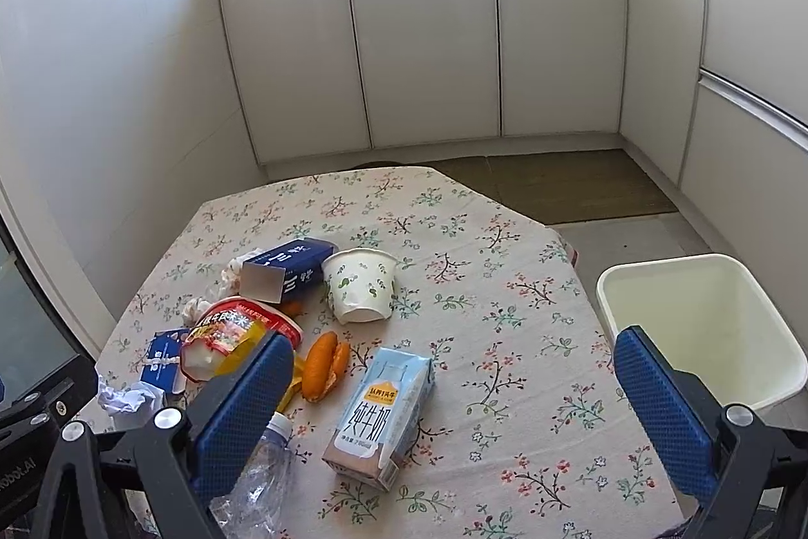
To slide the cream plastic bin at column 703, row 310 to the nearest side edge of the photo, which way should it move, left or right?
=> right
If a marble started at the dark-blue box at column 270, row 279 and rolled straight toward the left edge of the photo, would it cross the photo's centre line?
=> no
Is the horizontal gap from the cream plastic bin at column 703, row 310 to the left edge bigger than half the image width?
=> yes
